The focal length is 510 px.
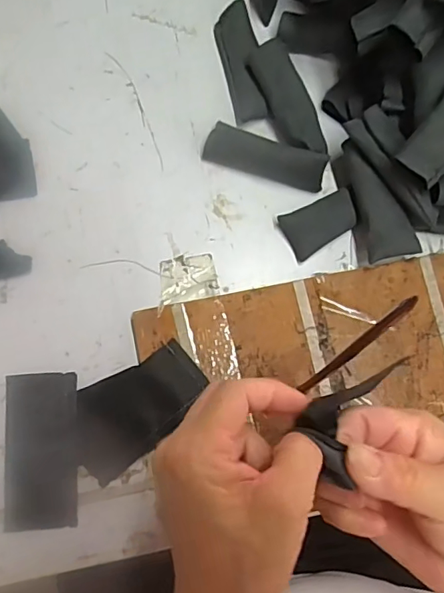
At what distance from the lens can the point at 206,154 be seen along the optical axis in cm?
46.2

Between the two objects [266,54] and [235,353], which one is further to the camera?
[266,54]

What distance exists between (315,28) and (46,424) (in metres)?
0.43

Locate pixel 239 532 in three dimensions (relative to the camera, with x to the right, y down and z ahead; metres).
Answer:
(0.007, 0.094, 0.198)

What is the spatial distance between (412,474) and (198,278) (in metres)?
0.25

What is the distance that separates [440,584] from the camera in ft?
0.81

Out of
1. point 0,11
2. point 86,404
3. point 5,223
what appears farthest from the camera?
point 0,11

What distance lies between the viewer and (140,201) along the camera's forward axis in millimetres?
453

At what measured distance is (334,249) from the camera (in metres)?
0.45

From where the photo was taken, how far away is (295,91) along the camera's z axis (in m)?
0.45

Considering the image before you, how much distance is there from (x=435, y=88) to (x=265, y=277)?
18.7 cm

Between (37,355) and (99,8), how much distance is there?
338mm

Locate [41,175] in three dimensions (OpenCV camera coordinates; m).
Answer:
(-0.157, -0.105, 0.451)

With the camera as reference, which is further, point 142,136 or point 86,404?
point 142,136

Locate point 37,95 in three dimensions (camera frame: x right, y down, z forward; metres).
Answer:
(-0.167, -0.181, 0.471)

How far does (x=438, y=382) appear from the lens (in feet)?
1.33

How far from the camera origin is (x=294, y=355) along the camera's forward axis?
1.331 ft

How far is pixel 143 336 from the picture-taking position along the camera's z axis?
40.5cm

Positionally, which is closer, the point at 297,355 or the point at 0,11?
the point at 297,355

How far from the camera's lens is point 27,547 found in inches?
14.46

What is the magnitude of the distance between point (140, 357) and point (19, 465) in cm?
12.3

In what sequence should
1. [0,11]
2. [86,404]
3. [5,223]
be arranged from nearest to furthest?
[86,404], [5,223], [0,11]

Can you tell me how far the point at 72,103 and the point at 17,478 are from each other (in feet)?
1.07
